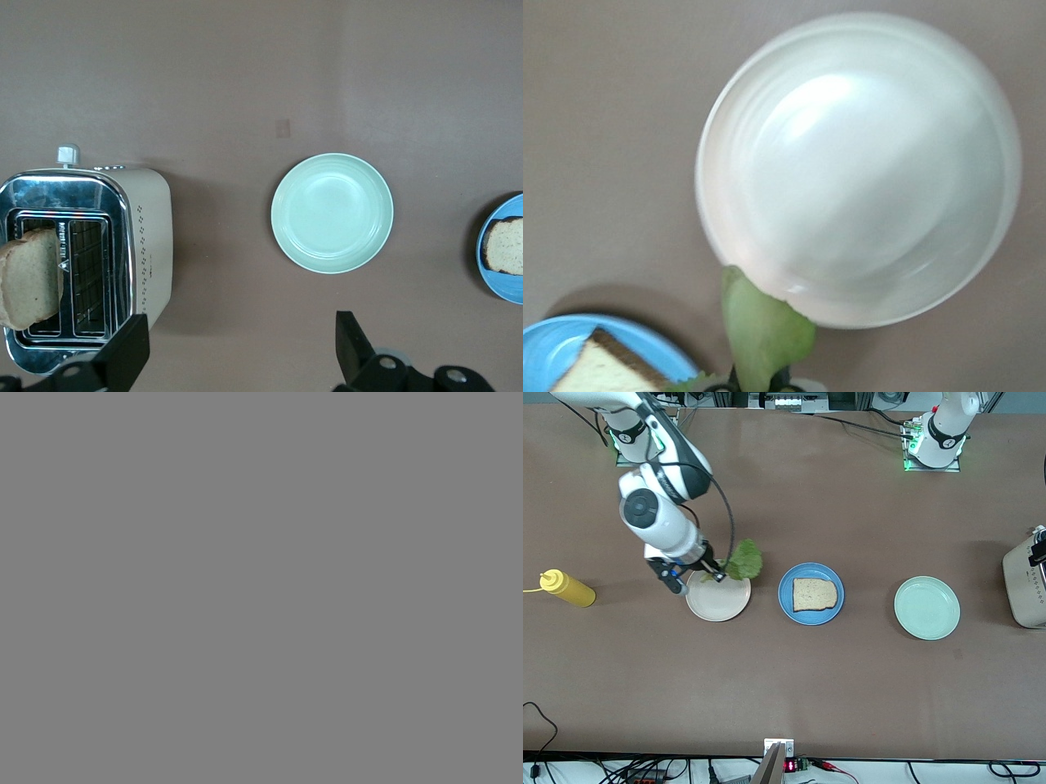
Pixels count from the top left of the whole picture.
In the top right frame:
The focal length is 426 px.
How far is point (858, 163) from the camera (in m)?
0.28
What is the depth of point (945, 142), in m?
0.27
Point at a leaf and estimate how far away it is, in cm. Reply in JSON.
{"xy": [761, 340], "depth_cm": 14.2}
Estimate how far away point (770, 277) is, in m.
0.31
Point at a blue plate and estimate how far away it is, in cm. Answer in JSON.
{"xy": [523, 365], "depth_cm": 35.3}
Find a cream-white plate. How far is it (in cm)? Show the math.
Position in the image: (860, 167)
Endpoints: (726, 85), (996, 249)
Span in pixels = √((996 - 726)² + (249 - 85)²) = 316 px
True span ≈ 19.9 cm
Distance = focal length · true span / span in pixels = 426 · 19.9 / 316 = 26.8 cm
